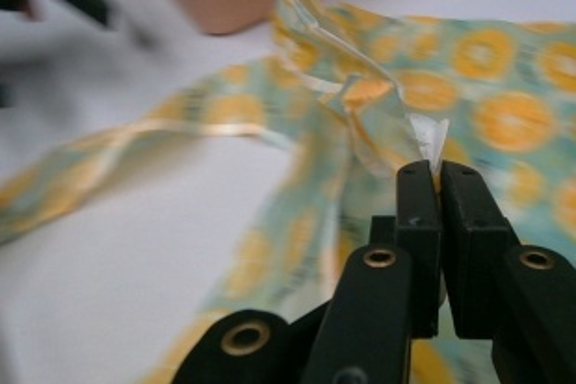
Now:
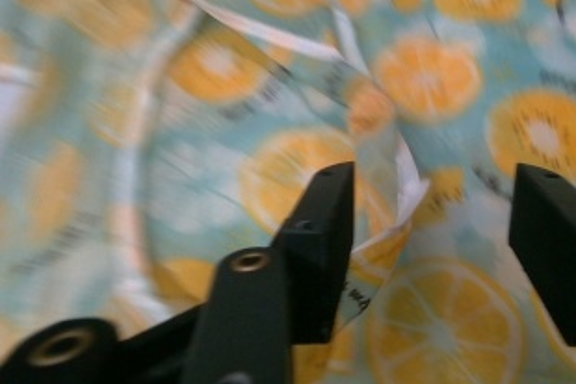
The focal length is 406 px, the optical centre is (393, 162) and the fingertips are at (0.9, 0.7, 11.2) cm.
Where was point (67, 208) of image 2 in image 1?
[300, 254]
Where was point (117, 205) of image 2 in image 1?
[325, 248]
